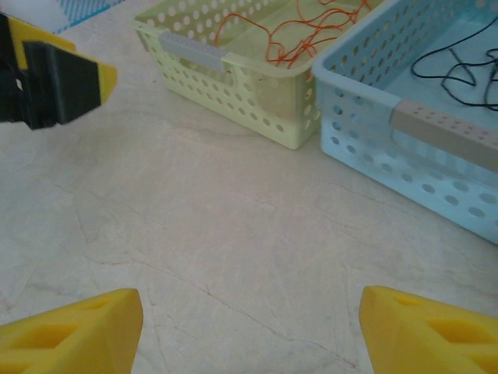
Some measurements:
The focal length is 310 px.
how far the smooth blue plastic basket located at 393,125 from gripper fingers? 134 mm
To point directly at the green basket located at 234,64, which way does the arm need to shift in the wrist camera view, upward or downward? up
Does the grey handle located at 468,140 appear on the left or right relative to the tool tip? right
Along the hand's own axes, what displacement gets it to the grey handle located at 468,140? right 106 mm, up 28 mm, forward 74 mm
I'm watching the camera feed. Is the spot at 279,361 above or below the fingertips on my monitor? below
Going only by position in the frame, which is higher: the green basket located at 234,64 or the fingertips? the green basket located at 234,64
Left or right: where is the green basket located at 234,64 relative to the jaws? left
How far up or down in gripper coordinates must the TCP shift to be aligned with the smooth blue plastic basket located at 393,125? up 28 mm
